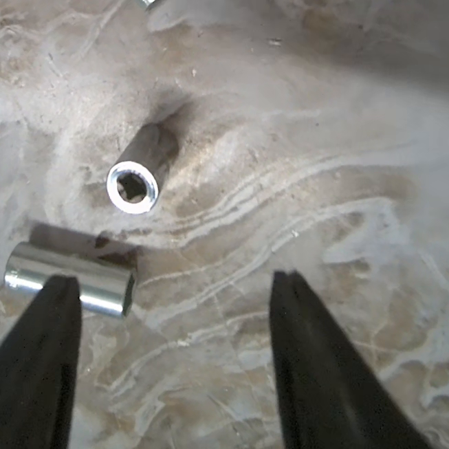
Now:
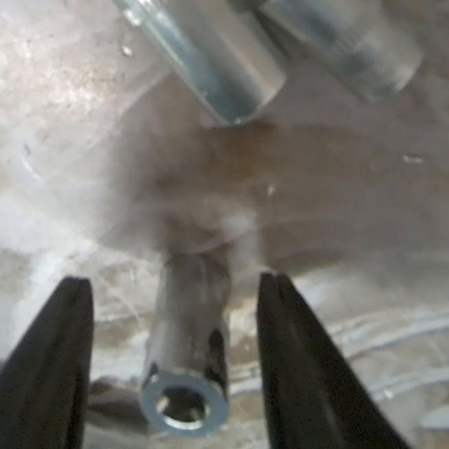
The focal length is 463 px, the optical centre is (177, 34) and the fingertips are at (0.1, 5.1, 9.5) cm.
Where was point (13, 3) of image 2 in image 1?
out of view
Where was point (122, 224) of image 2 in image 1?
[108, 105]
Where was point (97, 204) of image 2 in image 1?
[93, 91]
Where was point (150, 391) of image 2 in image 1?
[115, 182]
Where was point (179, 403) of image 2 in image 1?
[130, 190]
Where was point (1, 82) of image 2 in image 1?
[35, 13]
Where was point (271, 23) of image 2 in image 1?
out of view
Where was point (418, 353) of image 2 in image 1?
[308, 195]
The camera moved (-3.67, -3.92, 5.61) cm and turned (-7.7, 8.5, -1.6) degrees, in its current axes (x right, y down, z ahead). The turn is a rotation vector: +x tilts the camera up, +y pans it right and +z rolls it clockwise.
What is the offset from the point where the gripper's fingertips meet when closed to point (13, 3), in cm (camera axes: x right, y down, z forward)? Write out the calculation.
Match in image 1: out of view, so can't triangulate
Depth ≈ 8.9 cm
Right of the camera = (x − centre x) × depth / focal length = (13 − 177) × 8.9 / 463 = -3.2 cm
Down from the camera = (y − centre y) × depth / focal length = (3 − 34) × 8.9 / 463 = -0.6 cm
Offset = (right, down, depth) − fingertips = (-3.2, -0.6, 8.9) − (0.1, 5.1, 9.5) = (-3.3, -5.7, -0.6) cm
Between the fingers? no
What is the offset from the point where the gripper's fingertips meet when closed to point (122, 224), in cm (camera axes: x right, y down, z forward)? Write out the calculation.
Match in image 1: (108, 105)
Lens distortion: small
Without the rotation = (108, 105) rotated by (7.7, -8.5, 1.6) degrees = (36, 40)
Shift in y = 40 − 224 = -184 px
Pixels from centre = 40 − 34 = 6 px
Depth = (focal length × move down − pixels from centre × move ahead) / shift = (463 × (-3.92) − 6 × 5.61) / (-184) = (-1814.96 − 33.66) / (-184) = -1848.62 / (-184) = 10.0 cm
Right of the camera ≈ -1.2 cm
Down from the camera ≈ 3.8 cm
Offset = (right, down, depth) − fingertips = (-1.2, 3.8, 10.0) − (0.1, 5.1, 9.5) = (-1.3, -1.3, 0.5) cm
Between the fingers? maybe
